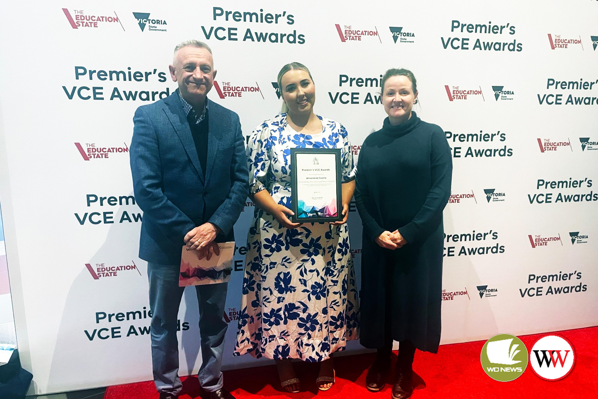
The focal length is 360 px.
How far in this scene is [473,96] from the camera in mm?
2529

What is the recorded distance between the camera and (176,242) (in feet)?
5.84

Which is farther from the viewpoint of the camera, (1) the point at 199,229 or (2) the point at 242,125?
(2) the point at 242,125

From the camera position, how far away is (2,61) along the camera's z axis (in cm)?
198

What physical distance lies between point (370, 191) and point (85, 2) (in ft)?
6.25

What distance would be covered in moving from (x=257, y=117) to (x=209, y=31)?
1.85 ft

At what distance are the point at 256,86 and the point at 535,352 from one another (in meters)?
2.61

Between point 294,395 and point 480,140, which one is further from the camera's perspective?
point 480,140

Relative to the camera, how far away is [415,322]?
2066 mm

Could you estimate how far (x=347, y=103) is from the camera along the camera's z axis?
7.86 feet

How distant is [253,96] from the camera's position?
2268 mm

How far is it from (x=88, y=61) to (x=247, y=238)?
53.2 inches

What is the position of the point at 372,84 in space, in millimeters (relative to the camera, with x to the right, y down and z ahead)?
(487, -756, 2404)

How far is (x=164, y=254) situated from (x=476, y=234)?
7.12ft

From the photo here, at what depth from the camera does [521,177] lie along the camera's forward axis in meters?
2.70

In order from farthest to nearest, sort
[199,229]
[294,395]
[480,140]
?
[480,140]
[294,395]
[199,229]

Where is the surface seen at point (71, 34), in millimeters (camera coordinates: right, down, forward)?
(-1268, -915, 2025)

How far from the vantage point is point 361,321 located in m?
2.21

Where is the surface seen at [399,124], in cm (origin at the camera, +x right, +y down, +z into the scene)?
(56, -42, 203)

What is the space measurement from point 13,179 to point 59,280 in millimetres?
640

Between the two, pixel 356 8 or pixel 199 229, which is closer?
pixel 199 229

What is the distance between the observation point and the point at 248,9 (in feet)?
7.12

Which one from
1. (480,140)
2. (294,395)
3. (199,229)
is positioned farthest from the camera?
(480,140)
